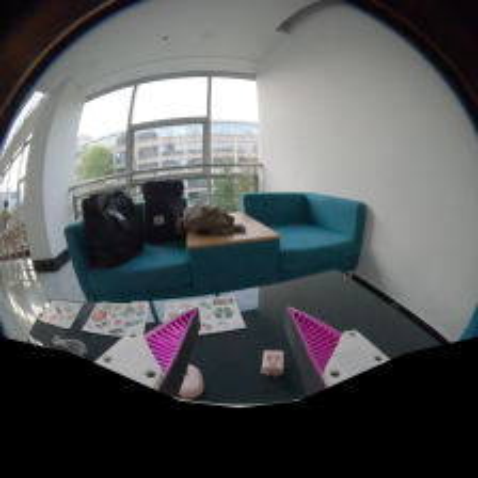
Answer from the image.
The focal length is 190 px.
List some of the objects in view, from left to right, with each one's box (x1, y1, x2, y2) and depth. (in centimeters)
1. teal sofa: [64, 192, 365, 301], 132.3 cm
2. black bag: [81, 192, 143, 267], 75.9 cm
3. sticker sheet: [83, 301, 149, 337], 39.9 cm
4. black bag: [143, 179, 184, 243], 116.9 cm
5. sticker sheet: [164, 297, 245, 335], 46.5 cm
6. pink computer mouse: [179, 365, 205, 399], 23.3 cm
7. brown cloth jacket: [184, 203, 245, 235], 91.8 cm
8. pink cube: [260, 350, 284, 376], 29.0 cm

